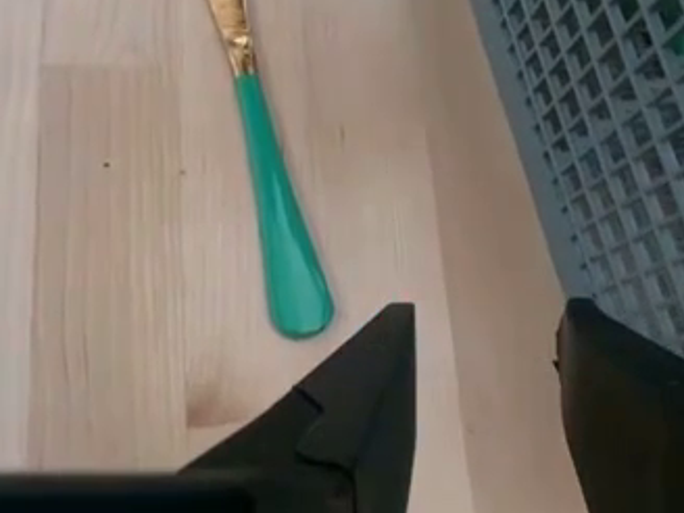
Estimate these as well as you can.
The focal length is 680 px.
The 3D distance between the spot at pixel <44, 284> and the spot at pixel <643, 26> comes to 20.9 centimeters.
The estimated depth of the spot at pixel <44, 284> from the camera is 23.7 centimeters.
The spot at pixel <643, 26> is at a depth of 19.4 centimeters.
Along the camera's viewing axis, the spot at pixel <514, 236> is 27.1 centimeters out.
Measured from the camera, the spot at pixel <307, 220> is 25.8 centimeters away.
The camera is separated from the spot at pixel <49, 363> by 23.2 centimeters.
